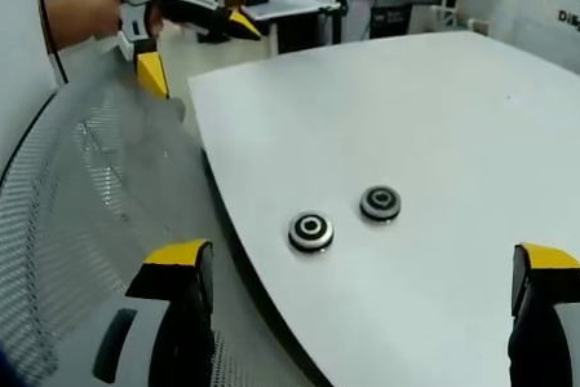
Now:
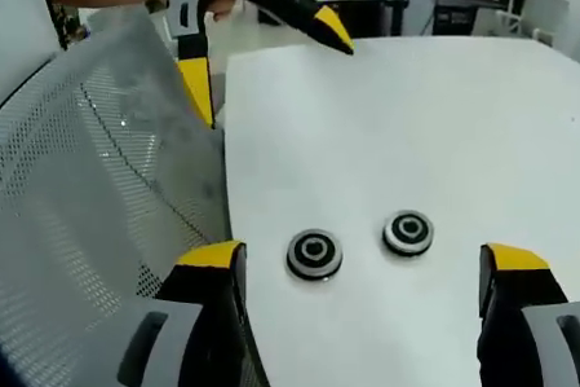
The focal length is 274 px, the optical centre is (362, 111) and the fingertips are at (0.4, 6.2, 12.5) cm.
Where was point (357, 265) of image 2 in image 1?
[344, 235]
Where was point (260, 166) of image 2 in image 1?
[243, 166]
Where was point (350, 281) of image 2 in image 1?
[343, 249]
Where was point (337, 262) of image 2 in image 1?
[330, 234]
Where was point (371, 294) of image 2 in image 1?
[361, 258]
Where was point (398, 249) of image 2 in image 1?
[374, 215]
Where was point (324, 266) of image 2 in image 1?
[320, 239]
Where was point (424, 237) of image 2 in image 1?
[394, 204]
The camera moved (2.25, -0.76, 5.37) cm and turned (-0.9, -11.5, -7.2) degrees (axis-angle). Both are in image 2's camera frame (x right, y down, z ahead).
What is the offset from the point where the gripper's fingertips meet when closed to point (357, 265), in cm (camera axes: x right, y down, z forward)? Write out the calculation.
Same point in image 1: (344, 235)
Lens distortion: too large to triangulate
Depth ≈ 19.5 cm
Right of the camera ≈ -0.4 cm
Down from the camera ≈ 12.4 cm
Offset = (right, down, depth) − fingertips = (-0.4, 12.4, 19.5) − (0.4, 6.2, 12.5) = (-0.8, 6.2, 7.0) cm
Is that point where the fingertips would close? no
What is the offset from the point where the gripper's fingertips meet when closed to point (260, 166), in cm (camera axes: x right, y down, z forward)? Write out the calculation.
Same point in image 1: (243, 166)
Lens distortion: too large to triangulate
Depth ≈ 28.2 cm
Right of the camera ≈ -11.2 cm
Down from the camera ≈ 6.0 cm
Offset = (right, down, depth) − fingertips = (-11.2, 6.0, 28.2) − (0.4, 6.2, 12.5) = (-11.6, -0.2, 15.7) cm
Is that point where the fingertips would close? no
